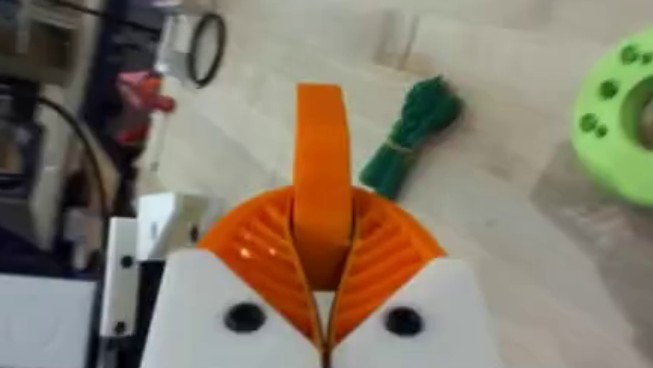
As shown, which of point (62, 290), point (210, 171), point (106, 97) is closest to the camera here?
point (62, 290)

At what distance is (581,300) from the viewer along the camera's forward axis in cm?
29.8

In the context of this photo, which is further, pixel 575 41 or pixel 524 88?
pixel 524 88

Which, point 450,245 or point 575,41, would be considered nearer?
point 575,41

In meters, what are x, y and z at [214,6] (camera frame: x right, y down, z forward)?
(-0.160, -0.254, 0.778)

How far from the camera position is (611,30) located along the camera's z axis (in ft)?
1.008

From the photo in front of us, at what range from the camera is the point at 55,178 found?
77.21 inches

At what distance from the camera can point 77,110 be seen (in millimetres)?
1822

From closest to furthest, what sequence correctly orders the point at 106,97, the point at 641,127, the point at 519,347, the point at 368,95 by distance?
1. the point at 641,127
2. the point at 519,347
3. the point at 368,95
4. the point at 106,97

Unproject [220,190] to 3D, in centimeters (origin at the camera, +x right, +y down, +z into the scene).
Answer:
(-13.0, 0.8, 67.6)

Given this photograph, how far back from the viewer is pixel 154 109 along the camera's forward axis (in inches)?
35.43

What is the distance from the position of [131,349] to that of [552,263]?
0.256 m

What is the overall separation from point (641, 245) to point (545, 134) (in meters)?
0.084

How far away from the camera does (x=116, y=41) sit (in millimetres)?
1943

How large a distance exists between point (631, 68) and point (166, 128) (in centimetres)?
71.6

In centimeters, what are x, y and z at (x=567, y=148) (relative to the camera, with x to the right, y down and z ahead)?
(13.7, -2.0, 31.8)

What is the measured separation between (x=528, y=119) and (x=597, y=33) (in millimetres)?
61

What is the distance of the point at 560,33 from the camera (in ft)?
1.092

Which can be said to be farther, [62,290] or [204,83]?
[204,83]

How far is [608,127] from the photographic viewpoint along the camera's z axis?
28.0 cm

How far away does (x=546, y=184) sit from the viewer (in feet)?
1.066

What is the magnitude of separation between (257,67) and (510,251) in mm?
406

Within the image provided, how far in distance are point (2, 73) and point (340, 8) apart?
1.870 meters
